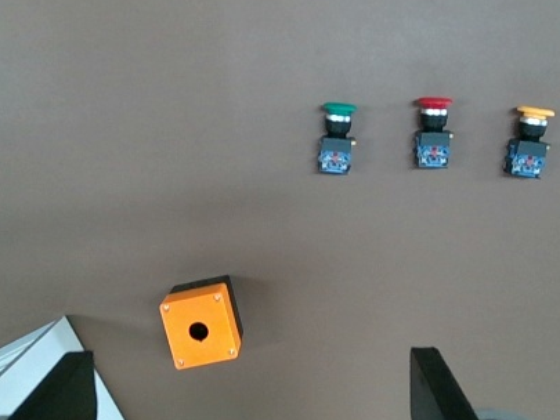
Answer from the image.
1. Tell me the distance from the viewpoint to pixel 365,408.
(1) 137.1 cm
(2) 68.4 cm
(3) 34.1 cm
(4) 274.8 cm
2
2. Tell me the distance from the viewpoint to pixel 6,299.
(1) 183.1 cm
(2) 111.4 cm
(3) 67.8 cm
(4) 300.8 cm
3
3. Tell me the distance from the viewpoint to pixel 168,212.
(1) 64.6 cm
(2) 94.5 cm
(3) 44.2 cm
1
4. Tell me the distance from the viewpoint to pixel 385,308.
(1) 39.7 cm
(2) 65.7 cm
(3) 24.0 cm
2
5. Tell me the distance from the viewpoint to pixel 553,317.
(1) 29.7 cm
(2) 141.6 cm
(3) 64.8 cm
3
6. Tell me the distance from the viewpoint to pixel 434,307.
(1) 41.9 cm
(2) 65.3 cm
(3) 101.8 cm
2
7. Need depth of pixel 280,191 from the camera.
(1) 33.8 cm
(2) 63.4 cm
2
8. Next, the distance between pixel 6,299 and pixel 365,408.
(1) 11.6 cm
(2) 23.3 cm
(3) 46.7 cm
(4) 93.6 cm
3
